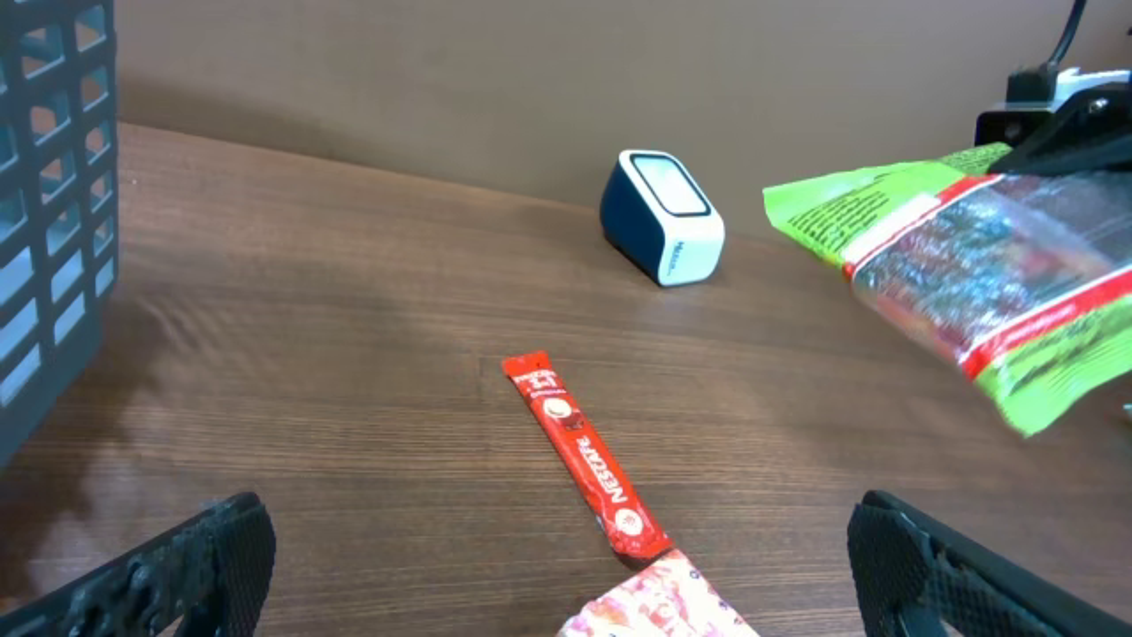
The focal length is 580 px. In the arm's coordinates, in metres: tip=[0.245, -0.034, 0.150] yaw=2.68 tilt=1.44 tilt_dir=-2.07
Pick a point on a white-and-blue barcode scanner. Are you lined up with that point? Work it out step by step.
White-and-blue barcode scanner: at (662, 222)
Spot straight below the gripper: below the picture
Error right in the picture ≈ 0.122 m
Error up in the picture ≈ 0.420 m
Picture right, in the arm's axes = (cos(yaw), sin(yaw)) = (cos(2.68), sin(2.68)) = (-0.895, 0.445)
Picture up, in the arm's axes = (-sin(yaw), cos(yaw)) = (-0.445, -0.895)
Move = error right * picture right + error up * picture up = 0.122 * (-0.895, 0.445) + 0.420 * (-0.445, -0.895) = (-0.296, -0.322) m
Goal = tip + move = (0.245, -0.034) + (-0.296, -0.322) = (-0.051, -0.356) m
Length of the move = sqrt((-0.296)^2 + (-0.322)^2) = 0.437 m
Lined up (within 0.02 m)? 0.437 >= 0.02, so no
